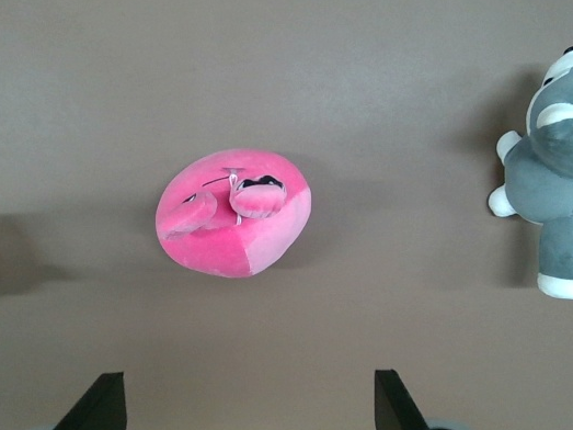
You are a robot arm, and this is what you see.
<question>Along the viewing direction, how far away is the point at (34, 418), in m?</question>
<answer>~0.656 metres</answer>
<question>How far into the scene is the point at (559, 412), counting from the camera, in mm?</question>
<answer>~629 millimetres</answer>
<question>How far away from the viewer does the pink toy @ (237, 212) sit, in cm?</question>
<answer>~40.3 centimetres</answer>
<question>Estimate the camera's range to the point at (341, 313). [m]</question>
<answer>~0.611 metres</answer>
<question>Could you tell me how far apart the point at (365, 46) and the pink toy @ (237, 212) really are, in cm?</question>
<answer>~29.5 centimetres</answer>
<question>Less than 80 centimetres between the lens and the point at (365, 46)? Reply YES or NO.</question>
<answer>YES</answer>
